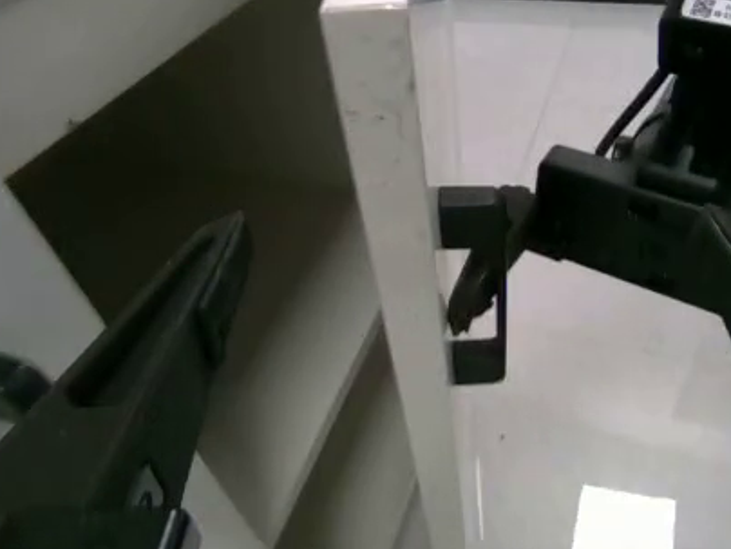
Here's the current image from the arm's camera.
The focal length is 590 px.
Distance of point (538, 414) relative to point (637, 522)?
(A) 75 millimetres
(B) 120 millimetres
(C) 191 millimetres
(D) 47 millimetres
(C)
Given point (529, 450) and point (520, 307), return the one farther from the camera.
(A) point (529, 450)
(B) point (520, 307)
(B)
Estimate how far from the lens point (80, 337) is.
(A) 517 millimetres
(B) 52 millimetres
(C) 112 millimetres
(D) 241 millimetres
(D)
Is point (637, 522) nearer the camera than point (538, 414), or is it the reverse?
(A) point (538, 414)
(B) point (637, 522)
(B)
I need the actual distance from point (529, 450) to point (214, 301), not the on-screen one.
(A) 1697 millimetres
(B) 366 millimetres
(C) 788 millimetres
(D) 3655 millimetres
(C)
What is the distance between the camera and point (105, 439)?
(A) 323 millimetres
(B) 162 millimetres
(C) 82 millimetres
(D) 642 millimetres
(C)
